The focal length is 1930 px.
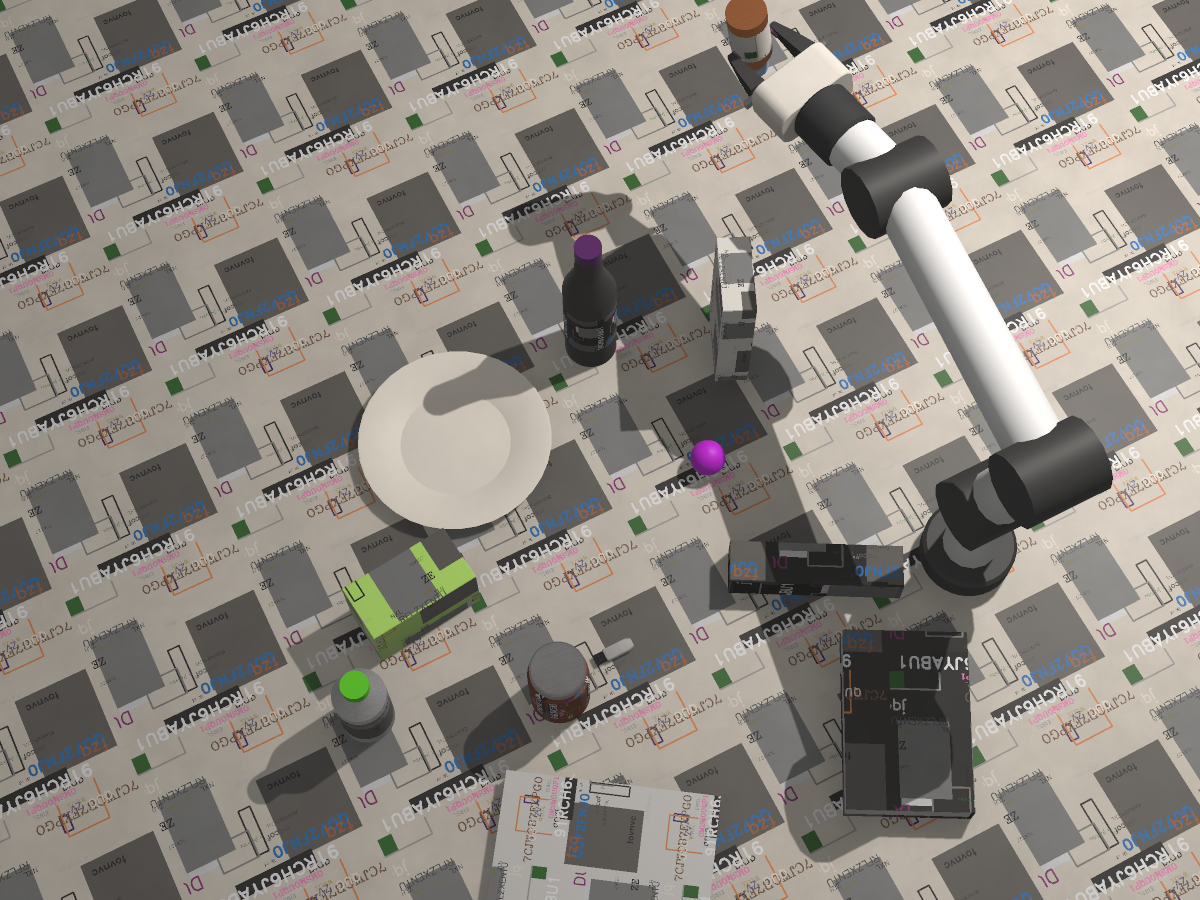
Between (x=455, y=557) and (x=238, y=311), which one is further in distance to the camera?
(x=238, y=311)

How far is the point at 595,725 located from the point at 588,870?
0.159 meters

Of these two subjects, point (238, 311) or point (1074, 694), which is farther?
point (238, 311)

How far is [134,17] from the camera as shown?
95.82 inches

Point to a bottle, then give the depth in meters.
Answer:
[589,306], 2.103 meters

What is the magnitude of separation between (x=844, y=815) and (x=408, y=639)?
0.501 meters

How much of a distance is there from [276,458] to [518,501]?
284 millimetres

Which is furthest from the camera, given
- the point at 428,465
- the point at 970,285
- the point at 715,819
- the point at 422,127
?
the point at 422,127

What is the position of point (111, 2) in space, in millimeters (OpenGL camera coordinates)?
(-618, 566, -2443)

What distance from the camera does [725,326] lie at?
82.65 inches

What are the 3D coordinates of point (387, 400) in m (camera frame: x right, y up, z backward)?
(-0.243, 0.057, -2.209)

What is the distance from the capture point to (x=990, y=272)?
89.79 inches

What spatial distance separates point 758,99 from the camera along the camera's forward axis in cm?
201.4

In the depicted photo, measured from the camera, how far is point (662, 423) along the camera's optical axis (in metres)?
2.208

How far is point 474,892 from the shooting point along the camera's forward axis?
200.2cm

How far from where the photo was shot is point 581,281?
2.078 m

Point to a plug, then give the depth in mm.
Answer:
(613, 651), 2094 mm

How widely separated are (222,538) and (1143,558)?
40.30 inches

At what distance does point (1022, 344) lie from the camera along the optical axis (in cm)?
224.3
